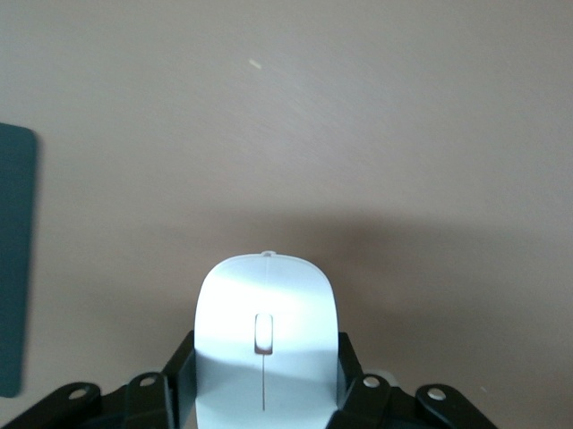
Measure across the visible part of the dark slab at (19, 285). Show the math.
Real size ≈ 20.5 cm
Opposite edges: (19, 127), (19, 393)
Size in pixels = 393 - 127 = 266 px
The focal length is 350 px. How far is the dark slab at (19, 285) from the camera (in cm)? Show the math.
Distance from the camera = focal length * real size / size in pixels = 350 * 20.5 / 266 = 27.0 cm
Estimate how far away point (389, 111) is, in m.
0.210
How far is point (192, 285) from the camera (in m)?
0.241
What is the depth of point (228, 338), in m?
0.137
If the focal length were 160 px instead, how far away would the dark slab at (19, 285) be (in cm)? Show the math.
Distance from the camera = focal length * real size / size in pixels = 160 * 20.5 / 266 = 12.3 cm
